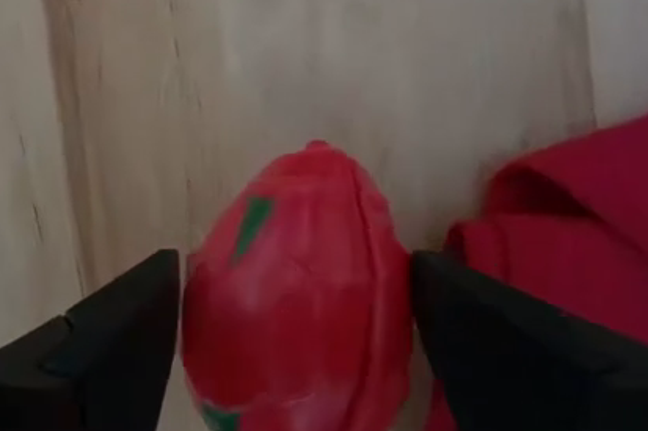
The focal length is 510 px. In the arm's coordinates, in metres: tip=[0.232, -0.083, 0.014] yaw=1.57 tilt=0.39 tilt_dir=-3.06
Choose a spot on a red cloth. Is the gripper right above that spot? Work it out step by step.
Red cloth: pixel (611, 229)
Going straight down, the gripper lands at: (296, 278)
Error right in the image ≈ 0.070 m
Error up in the image ≈ 0.011 m
Image right, in the arm's axes = (cos(yaw), sin(yaw)) = (cos(1.57), sin(1.57)) = (0.001, 1.000)
Image up, in the arm's axes = (-sin(yaw), cos(yaw)) = (-1.000, 0.001)
Move = error right × image right + error up × image up = 0.070 × (0.001, 1.000) + 0.011 × (-1.000, 0.001) = (-0.011, 0.070) m
Goal = tip + move = (0.232, -0.083) + (-0.011, 0.070) = (0.221, -0.013) m
Length of the move = √((-0.011)² + 0.070²) = 0.071 m
Lined up (within 0.02 m)? 0.071 ≥ 0.02, so no
